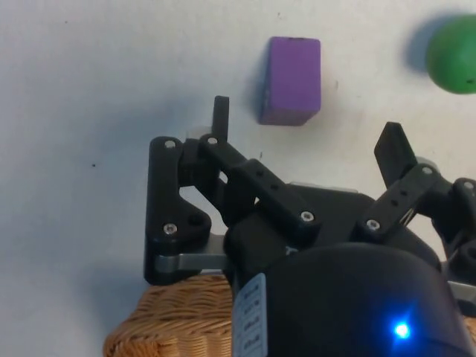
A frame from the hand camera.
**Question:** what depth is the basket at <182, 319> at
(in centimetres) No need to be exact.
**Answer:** The depth is 33 cm.

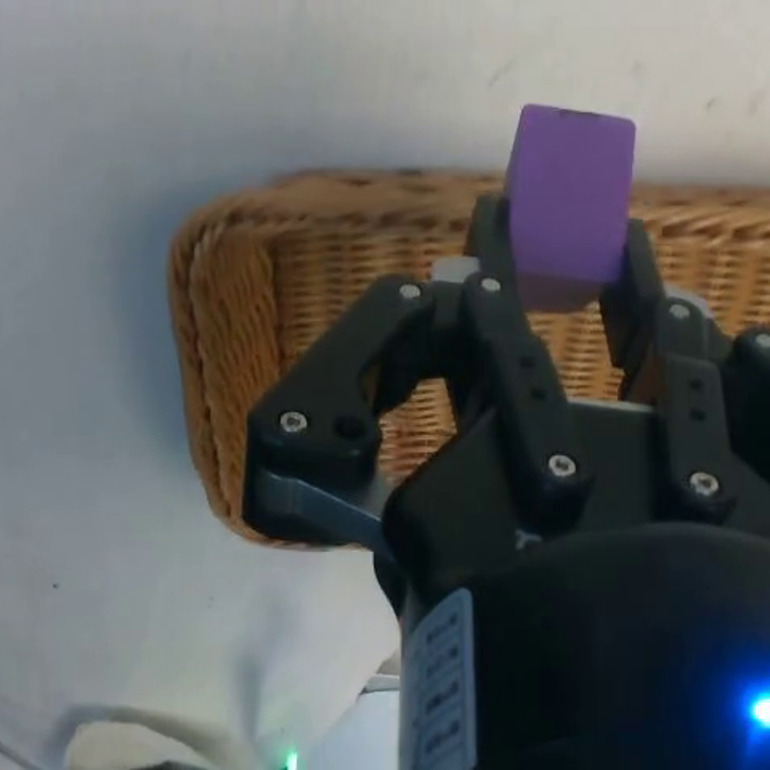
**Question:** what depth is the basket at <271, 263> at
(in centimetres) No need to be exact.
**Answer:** The depth is 40 cm.

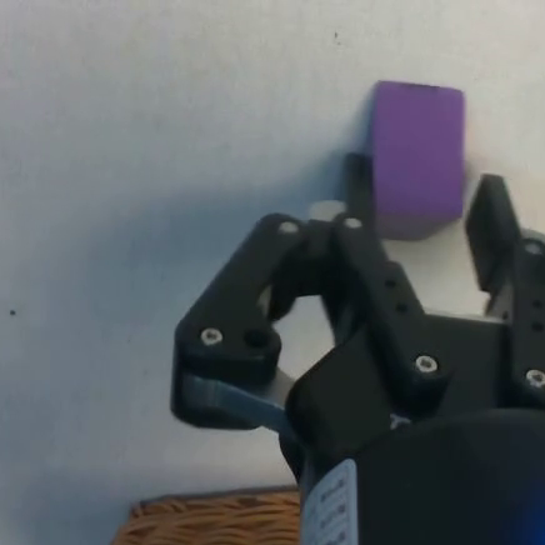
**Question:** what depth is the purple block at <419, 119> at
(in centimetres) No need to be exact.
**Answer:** The depth is 23 cm.

